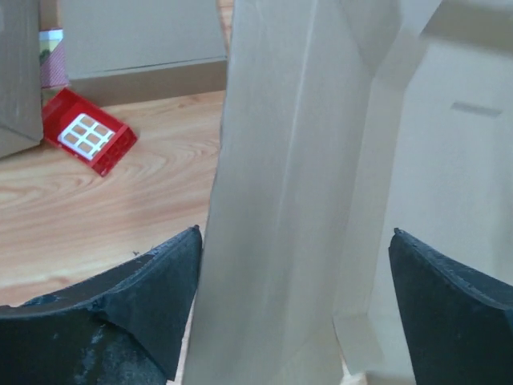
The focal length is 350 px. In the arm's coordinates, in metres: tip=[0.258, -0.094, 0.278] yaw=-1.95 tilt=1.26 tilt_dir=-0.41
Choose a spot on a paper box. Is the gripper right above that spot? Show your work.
Paper box: pixel (412, 123)
Spot straight below the gripper: (274, 294)
Error right in the image: about 0.087 m
Error up in the image: about 0.100 m
Image right, in the arm's axes = (cos(yaw), sin(yaw)) = (cos(-1.95), sin(-1.95)) = (-0.370, -0.929)
Image up, in the arm's axes = (-sin(yaw), cos(yaw)) = (0.929, -0.370)
Move = error right * image right + error up * image up = 0.087 * (-0.370, -0.929) + 0.100 * (0.929, -0.370) = (0.061, -0.118) m
New position = tip + move = (0.258, -0.094) + (0.061, -0.118) = (0.319, -0.212) m
Distance to move = sqrt(0.061^2 + (-0.118)^2) = 0.133 m
Lined up (within 0.02 m)? 0.133 >= 0.02, so no
